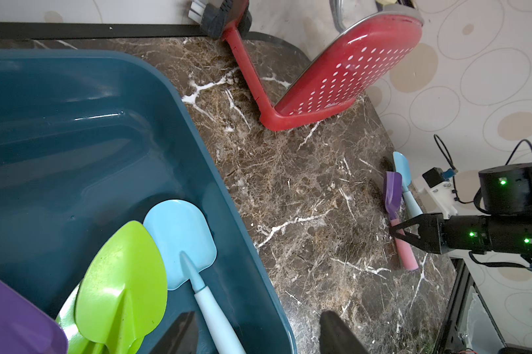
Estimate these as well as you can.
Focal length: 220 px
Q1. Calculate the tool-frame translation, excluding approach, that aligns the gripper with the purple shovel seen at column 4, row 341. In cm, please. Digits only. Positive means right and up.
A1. [-19.5, -8.1]

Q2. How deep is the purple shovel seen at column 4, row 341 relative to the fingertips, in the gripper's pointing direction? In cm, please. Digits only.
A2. 4.2

